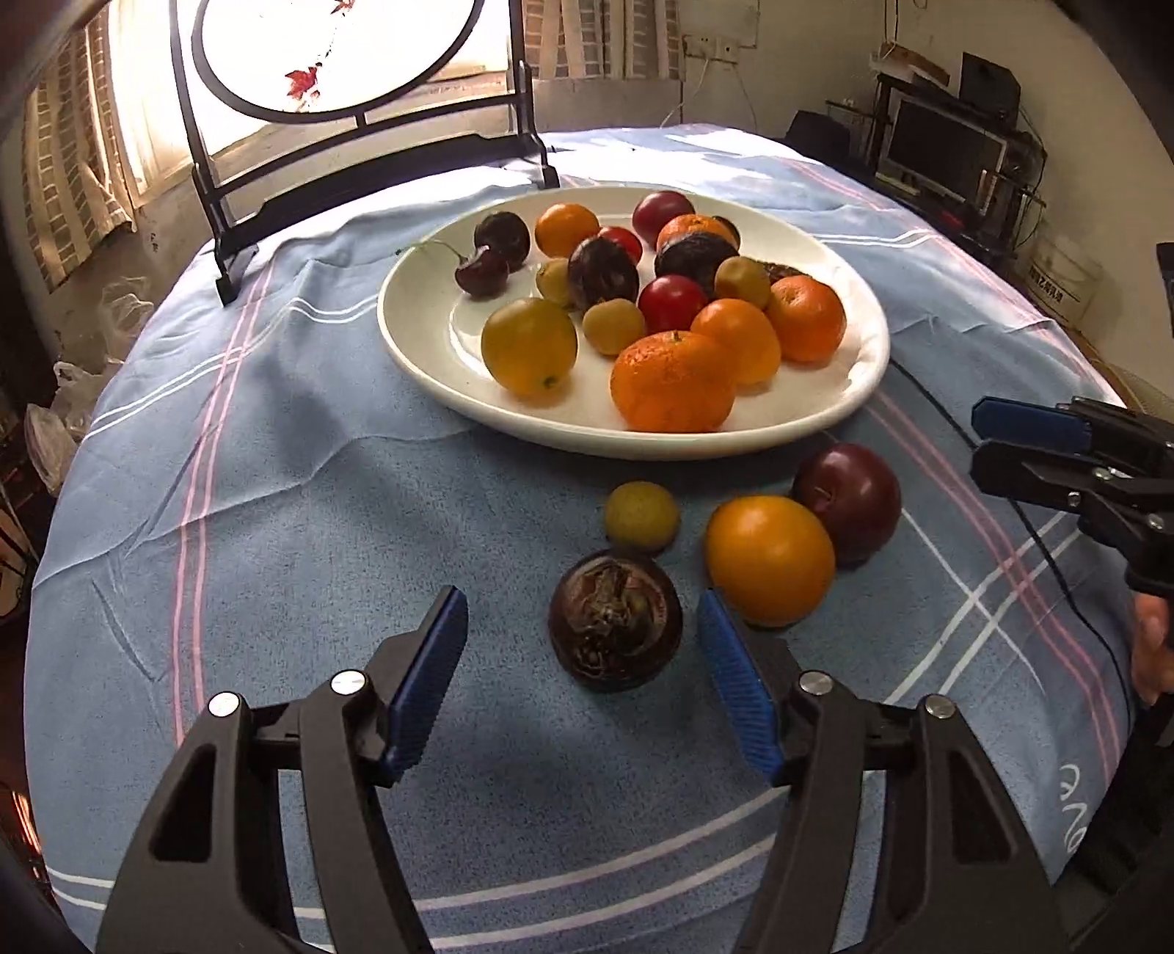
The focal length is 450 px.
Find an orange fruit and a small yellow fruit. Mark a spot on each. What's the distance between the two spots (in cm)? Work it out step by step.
Orange fruit: pixel (769, 559), depth ≈ 11.1 cm
Small yellow fruit: pixel (640, 516), depth ≈ 13.5 cm
Gap across the image ≈ 3.3 cm
Depth gap = 13.5 - 11.1 = 2.4 cm
Total distance = √(gap across the image² + depth gap²) = √(3.3² + 2.4²) = 4.1 cm
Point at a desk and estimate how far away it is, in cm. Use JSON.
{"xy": [257, 455], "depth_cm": 17.5}
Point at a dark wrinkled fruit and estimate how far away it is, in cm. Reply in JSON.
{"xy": [615, 621], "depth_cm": 11.1}
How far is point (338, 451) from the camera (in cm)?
16.5
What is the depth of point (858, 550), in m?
0.12
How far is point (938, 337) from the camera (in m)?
0.21
